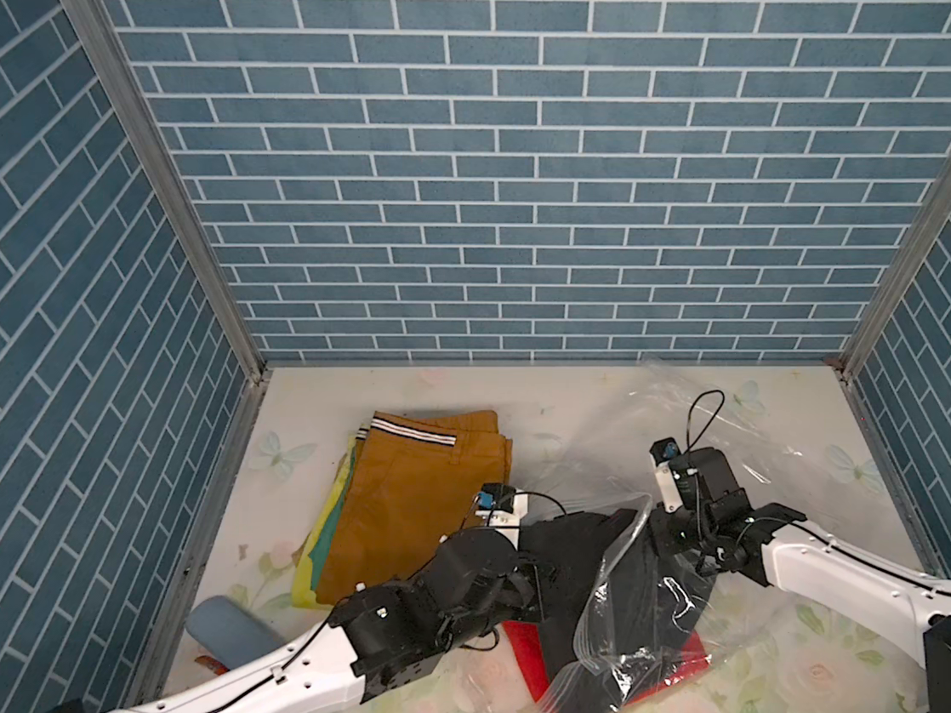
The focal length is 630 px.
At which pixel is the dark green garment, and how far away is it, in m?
(318, 561), 0.877 m
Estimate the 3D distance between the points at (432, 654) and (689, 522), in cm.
36.2
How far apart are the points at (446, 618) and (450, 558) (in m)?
0.055
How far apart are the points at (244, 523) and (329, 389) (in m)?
0.307
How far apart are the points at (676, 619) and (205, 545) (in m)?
0.742
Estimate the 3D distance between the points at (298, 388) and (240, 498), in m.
0.249
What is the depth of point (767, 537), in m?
0.626
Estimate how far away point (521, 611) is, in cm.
65.7
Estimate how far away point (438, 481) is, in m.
0.916
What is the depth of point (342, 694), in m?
0.506
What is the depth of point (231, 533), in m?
0.996
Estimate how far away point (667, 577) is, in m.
0.863
